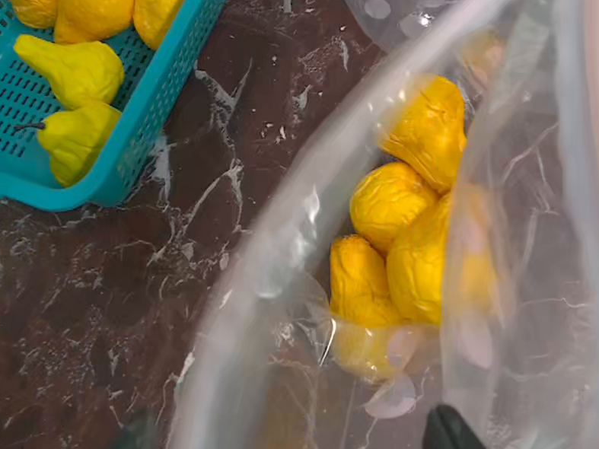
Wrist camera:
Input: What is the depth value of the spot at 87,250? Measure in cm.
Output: Approximately 43.3 cm.
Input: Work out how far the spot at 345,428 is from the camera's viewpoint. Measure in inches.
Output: Estimated at 14.9 in.
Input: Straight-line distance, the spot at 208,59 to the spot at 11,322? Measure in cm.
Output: Best guess: 27.1 cm.
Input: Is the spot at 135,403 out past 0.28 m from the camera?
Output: yes
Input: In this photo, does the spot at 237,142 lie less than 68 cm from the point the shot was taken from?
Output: yes
